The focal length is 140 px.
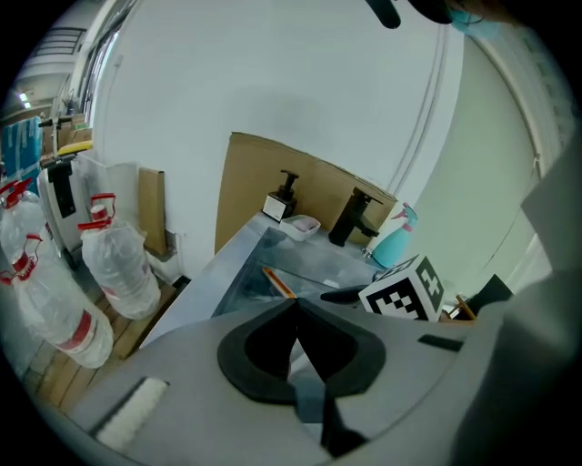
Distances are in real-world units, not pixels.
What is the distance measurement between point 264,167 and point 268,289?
0.371 metres

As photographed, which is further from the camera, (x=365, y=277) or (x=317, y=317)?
(x=365, y=277)

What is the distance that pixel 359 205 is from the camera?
1.065 ft

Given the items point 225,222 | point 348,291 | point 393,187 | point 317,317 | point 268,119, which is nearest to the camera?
point 317,317

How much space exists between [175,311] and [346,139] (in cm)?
54.4

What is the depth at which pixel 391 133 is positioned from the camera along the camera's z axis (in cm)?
33.2

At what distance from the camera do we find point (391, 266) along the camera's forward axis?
38.6 centimetres

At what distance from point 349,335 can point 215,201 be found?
592mm

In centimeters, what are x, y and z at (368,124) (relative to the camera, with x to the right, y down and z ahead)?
(23.9, -33.7, 33.3)

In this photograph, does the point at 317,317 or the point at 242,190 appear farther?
the point at 242,190

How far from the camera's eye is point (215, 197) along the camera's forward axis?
0.498 meters

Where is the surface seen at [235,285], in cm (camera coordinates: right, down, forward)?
(-9.4, 9.0, 21.1)

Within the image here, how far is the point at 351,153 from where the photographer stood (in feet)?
1.256

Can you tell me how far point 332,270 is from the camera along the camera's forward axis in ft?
1.274

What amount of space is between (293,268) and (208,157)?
1.636 ft

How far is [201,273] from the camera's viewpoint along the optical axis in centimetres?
16.8

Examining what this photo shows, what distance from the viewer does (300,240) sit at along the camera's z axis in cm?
34.0

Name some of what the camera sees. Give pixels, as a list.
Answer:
- sink (250,279)
